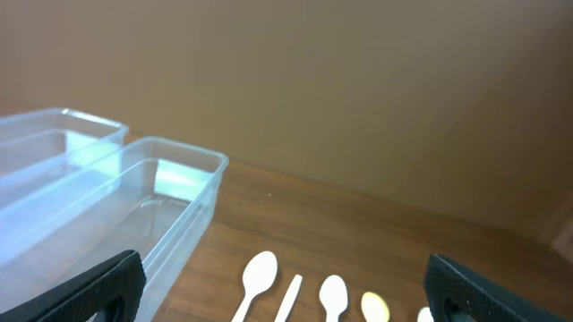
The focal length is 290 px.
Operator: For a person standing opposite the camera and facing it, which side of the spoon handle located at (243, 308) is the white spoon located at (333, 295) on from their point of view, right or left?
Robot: left
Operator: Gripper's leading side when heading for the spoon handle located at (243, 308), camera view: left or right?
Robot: left
